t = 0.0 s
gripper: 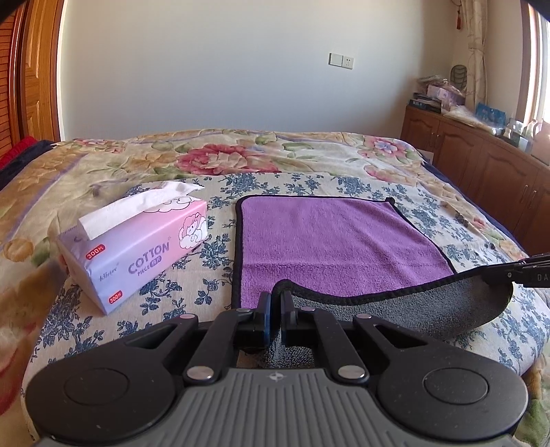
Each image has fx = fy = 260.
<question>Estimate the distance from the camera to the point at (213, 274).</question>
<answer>254 mm.</answer>
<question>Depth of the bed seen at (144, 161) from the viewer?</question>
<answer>Maybe 581 mm.</answer>
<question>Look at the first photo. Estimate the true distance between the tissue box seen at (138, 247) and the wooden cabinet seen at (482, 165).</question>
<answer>My estimate is 1488 mm.</answer>
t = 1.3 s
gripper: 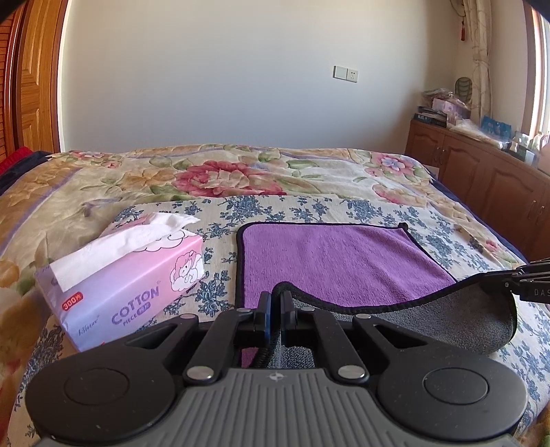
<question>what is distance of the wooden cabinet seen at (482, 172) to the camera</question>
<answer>1002 mm.</answer>
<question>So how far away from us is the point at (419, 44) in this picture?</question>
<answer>1218 mm from the camera.</answer>
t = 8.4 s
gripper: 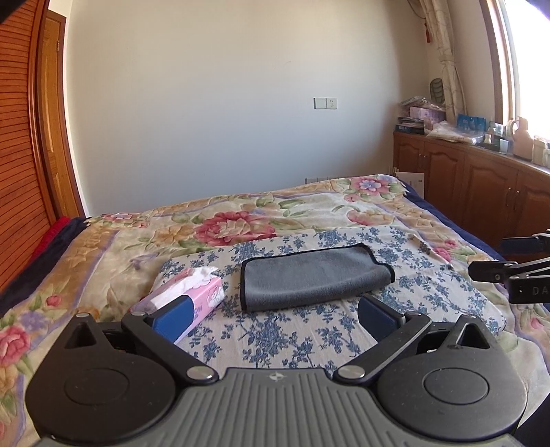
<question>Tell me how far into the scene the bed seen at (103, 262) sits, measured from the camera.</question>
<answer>Close to 610 mm.</answer>
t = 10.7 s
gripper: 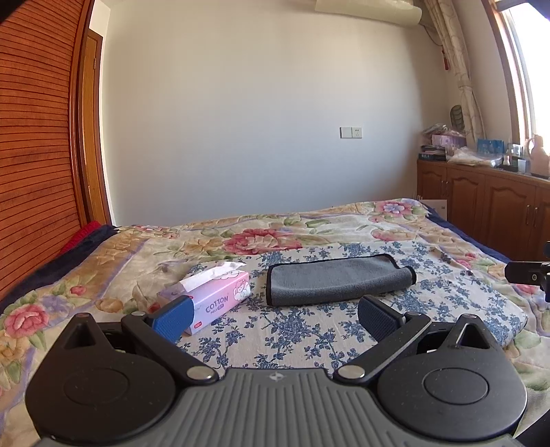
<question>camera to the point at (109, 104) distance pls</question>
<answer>1476 mm, roughly.</answer>
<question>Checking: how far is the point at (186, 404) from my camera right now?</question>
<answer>Approximately 47 mm.</answer>
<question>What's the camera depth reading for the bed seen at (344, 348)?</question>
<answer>It's roughly 325 mm from the lens.</answer>
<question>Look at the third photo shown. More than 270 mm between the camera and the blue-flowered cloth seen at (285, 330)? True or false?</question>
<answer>True.</answer>
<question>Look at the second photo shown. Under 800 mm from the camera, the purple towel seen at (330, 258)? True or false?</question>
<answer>True.</answer>
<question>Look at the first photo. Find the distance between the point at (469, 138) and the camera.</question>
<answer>Roughly 1038 mm from the viewpoint.</answer>
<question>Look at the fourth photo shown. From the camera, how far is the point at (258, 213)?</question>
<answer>I'd estimate 1845 mm.</answer>
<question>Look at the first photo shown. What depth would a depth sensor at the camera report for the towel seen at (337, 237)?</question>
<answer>Looks like 326 mm.</answer>
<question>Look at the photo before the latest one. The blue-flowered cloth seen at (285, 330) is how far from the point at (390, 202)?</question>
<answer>Roughly 749 mm in a straight line.</answer>
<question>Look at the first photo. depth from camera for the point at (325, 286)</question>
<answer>That's 246 mm.</answer>
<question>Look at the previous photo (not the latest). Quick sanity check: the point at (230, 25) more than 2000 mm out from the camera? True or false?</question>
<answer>False.</answer>
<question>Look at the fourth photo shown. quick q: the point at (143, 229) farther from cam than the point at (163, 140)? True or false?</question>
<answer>False.</answer>
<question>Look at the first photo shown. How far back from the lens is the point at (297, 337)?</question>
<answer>The depth is 95 mm.</answer>
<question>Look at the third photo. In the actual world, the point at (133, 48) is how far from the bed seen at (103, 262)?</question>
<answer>Roughly 1544 mm in a straight line.</answer>
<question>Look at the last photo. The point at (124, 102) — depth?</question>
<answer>1488 mm or so.</answer>
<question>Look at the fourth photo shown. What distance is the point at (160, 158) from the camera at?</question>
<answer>It's 1667 mm away.</answer>
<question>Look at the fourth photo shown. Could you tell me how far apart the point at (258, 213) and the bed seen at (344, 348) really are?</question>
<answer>It's about 1574 mm.</answer>
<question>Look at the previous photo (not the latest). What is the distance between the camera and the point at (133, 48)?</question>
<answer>1168 mm, roughly.</answer>
